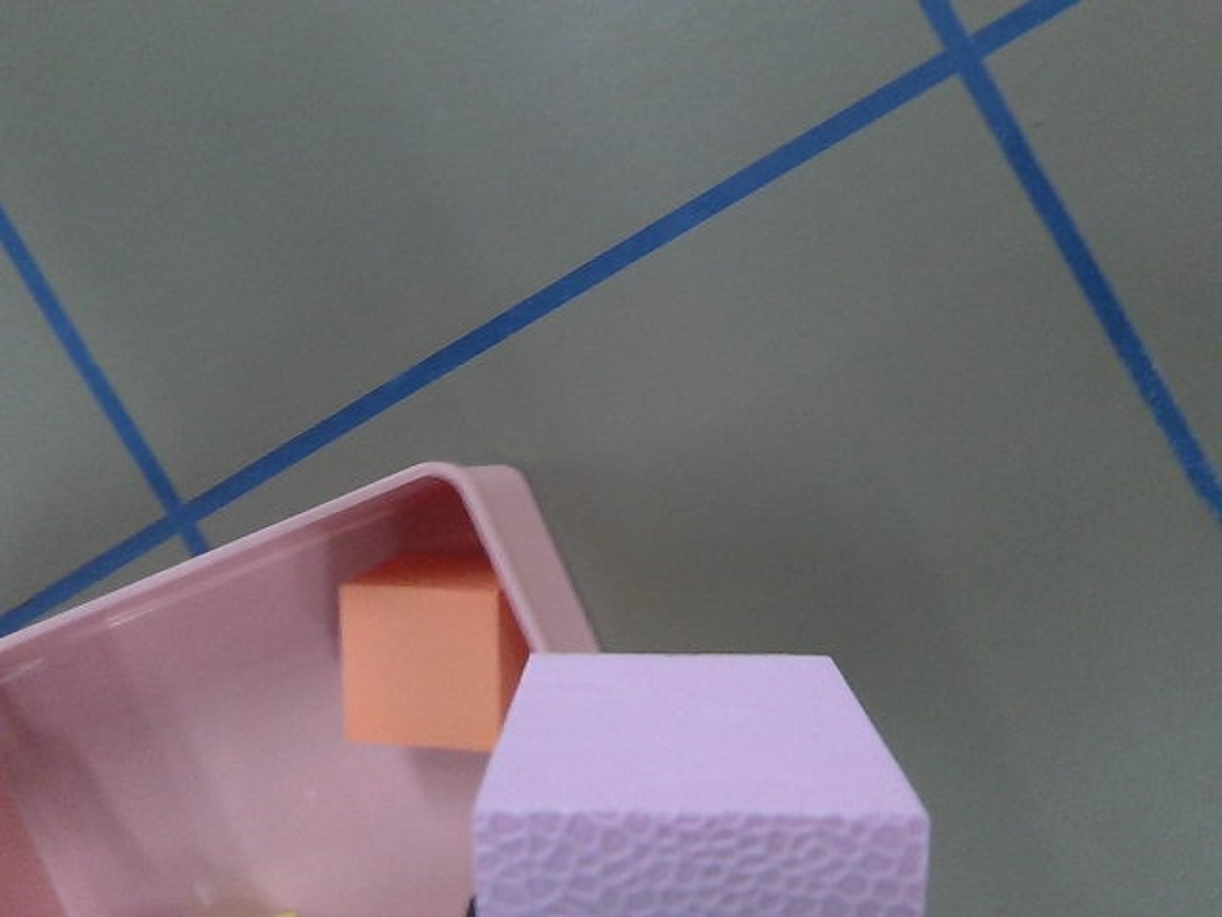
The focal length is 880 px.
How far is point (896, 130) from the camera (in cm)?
35.2
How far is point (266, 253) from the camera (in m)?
0.39
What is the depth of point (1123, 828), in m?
0.36
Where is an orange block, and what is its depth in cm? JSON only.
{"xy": [434, 644], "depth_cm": 33.0}
